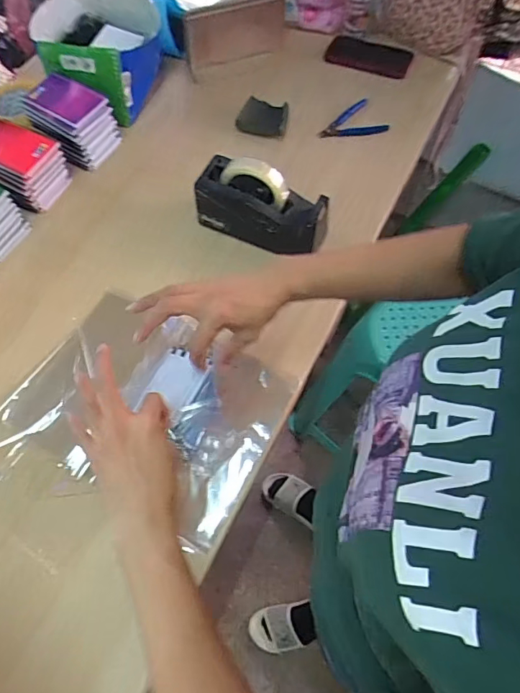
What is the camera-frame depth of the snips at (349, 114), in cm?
91.5
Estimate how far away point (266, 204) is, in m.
0.714
